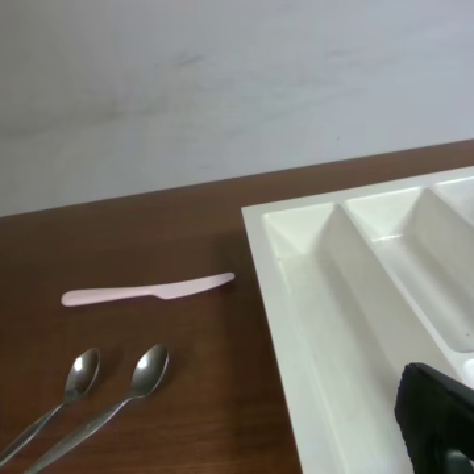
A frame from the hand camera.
Question: Along the tool's pointing axis, how far past the tip is the pale plastic knife near (x=79, y=296)? Use cm.
Answer: 29.2 centimetres

Question: Before grasping the spoon near (x=84, y=368), should you move the gripper right?
Answer: no

Question: The pale plastic knife near (x=79, y=296), left or right of the fingertips, and how much? Use cm.
Answer: 12.1 centimetres to the left

Question: How far ahead of the fingertips is the spoon near (x=84, y=368), measured along the gripper's pointing direction? Use cm.
Answer: 18.4 centimetres

